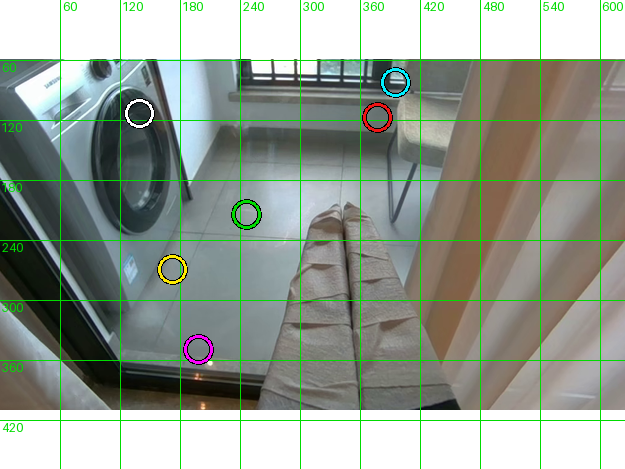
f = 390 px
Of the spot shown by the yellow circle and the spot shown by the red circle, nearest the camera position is the spot shown by the yellow circle.
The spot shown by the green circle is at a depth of 5.4 feet.
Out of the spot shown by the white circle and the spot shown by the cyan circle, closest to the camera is the spot shown by the white circle.
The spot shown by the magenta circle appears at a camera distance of 4.1 feet.
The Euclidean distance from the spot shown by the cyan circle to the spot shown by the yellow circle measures 4.2 feet.
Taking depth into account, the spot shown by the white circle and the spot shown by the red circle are 3.5 feet apart.
